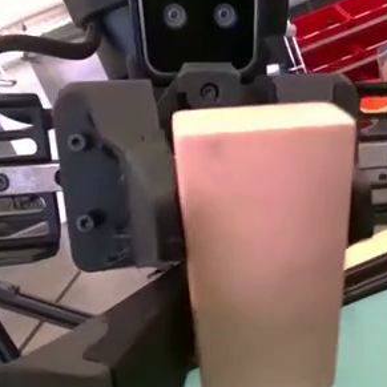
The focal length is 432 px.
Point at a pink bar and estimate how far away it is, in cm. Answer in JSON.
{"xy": [259, 254], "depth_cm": 8.6}
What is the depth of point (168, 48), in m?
0.164
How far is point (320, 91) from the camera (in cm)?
14.1
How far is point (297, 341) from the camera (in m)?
0.095
